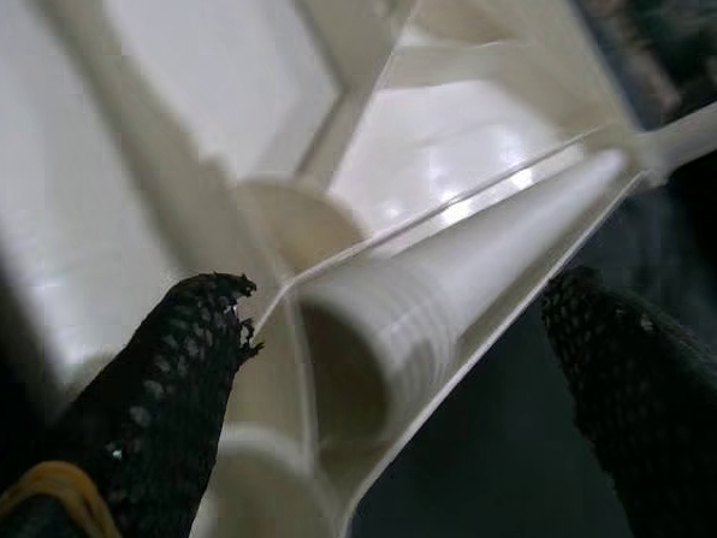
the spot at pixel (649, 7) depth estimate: 0.884 m
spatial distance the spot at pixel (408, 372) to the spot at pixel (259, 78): 0.120 m
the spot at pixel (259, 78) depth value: 0.172 m
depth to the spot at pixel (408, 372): 0.106 m
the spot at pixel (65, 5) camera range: 0.128 m
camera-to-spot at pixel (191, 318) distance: 0.076 m
